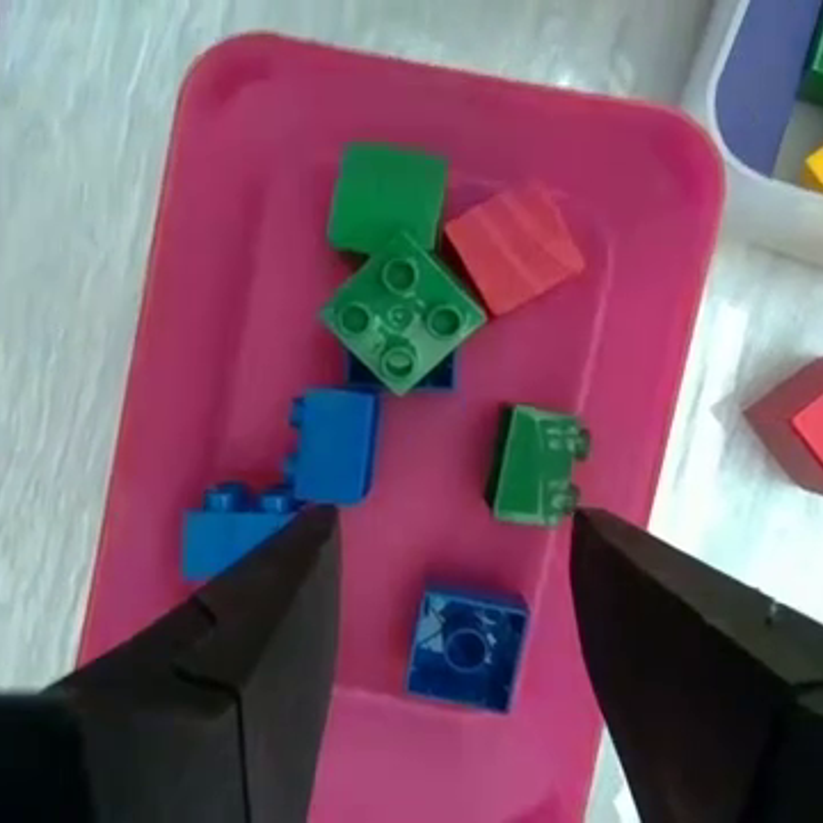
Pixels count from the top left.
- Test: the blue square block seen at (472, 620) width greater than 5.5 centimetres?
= no
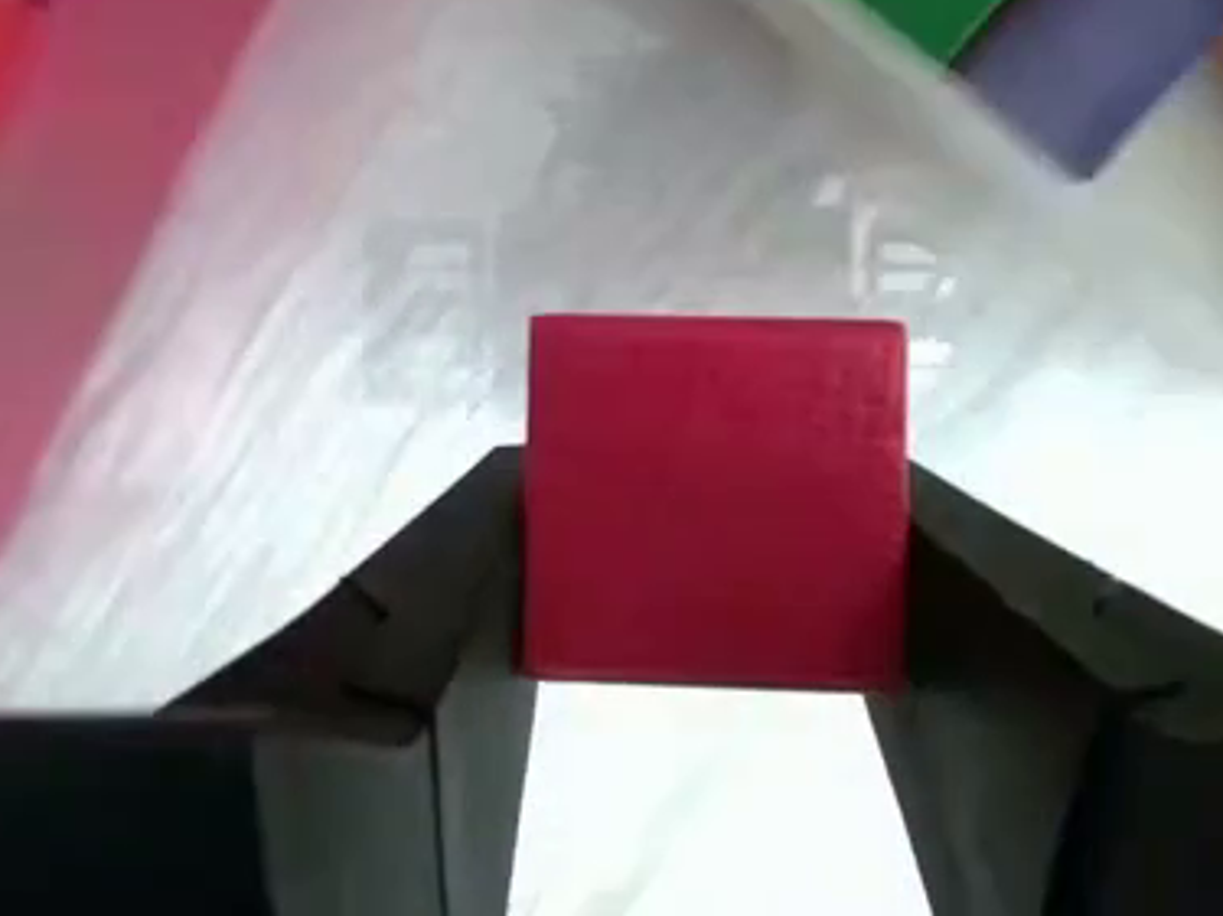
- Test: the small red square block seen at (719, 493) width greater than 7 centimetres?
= no
